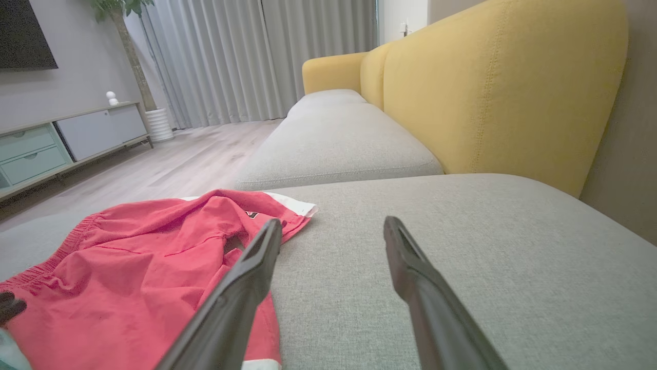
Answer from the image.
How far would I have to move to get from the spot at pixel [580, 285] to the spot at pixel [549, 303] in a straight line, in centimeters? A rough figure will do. Roughly 4 cm in a straight line.
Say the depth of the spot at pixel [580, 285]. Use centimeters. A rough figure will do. I'd estimate 21 cm.
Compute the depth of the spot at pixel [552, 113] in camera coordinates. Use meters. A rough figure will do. Around 0.51 m.
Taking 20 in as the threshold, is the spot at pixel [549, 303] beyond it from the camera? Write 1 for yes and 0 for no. 0
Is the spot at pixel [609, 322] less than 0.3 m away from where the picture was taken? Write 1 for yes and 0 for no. 1
